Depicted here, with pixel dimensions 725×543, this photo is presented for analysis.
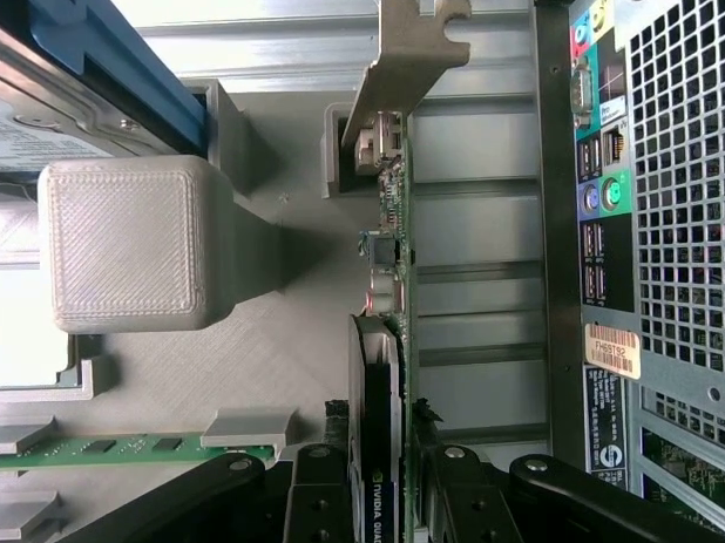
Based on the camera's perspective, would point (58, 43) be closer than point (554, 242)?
Yes

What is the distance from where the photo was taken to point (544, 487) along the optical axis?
90mm

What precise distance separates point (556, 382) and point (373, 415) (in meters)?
0.11

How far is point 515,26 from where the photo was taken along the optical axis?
0.724ft

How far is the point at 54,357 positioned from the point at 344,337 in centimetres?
12.5

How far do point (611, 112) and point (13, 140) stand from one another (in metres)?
0.20

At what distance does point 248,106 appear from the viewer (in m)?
0.21

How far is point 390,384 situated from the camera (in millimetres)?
137

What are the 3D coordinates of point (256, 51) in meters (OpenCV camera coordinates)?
(-0.050, -0.104, 0.218)

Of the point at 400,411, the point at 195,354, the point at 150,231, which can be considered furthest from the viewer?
the point at 195,354

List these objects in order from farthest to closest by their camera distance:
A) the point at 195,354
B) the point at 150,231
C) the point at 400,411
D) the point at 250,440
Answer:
1. the point at 195,354
2. the point at 250,440
3. the point at 400,411
4. the point at 150,231

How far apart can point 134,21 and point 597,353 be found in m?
0.26

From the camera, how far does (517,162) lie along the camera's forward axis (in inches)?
8.72

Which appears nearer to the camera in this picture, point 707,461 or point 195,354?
point 707,461

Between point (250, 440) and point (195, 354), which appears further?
point (195, 354)

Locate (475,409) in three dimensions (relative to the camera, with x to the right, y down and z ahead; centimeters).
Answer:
(5.5, 6.7, 22.2)

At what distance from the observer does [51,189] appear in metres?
0.07

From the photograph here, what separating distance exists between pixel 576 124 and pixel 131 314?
0.627ft

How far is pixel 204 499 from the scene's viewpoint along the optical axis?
0.275ft

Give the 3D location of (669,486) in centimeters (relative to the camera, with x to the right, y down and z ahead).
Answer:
(12.3, 8.6, 18.3)

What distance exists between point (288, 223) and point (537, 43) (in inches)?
5.40

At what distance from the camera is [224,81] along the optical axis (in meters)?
0.22

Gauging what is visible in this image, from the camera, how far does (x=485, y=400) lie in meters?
0.22
